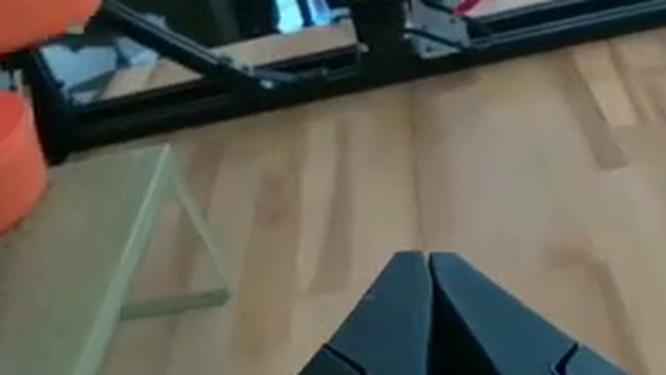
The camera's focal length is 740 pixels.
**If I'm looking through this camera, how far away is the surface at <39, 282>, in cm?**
The surface at <39, 282> sits about 40.6 cm away.

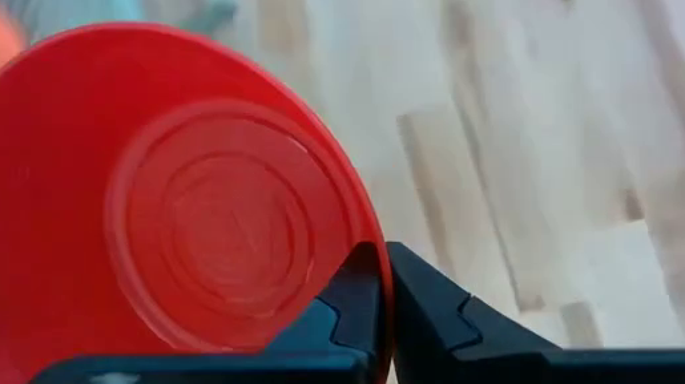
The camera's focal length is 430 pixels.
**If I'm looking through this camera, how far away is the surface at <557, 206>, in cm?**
The surface at <557, 206> sits about 28.1 cm away.

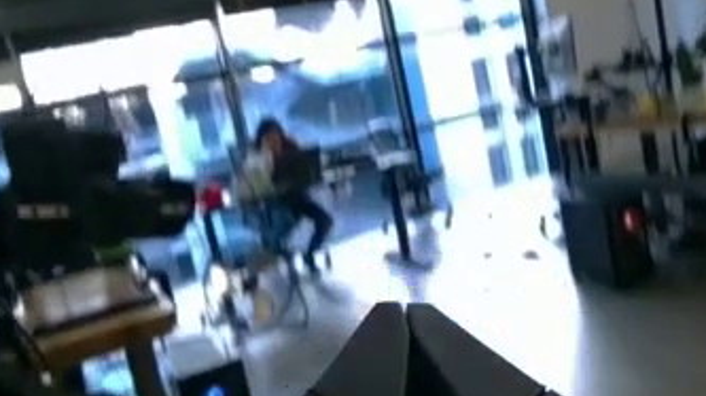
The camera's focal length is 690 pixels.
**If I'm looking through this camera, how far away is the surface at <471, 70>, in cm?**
The surface at <471, 70> sits about 529.7 cm away.

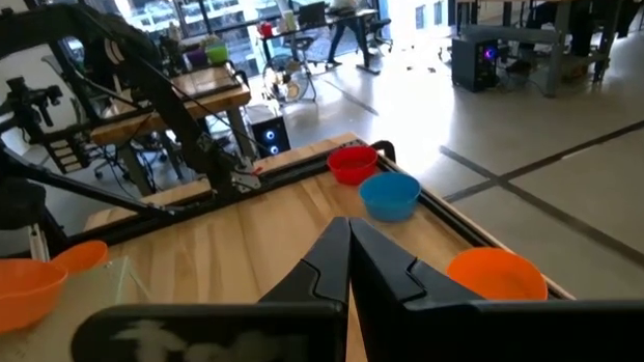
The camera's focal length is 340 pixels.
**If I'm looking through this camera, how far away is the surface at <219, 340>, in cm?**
The surface at <219, 340> sits about 3.5 cm away.

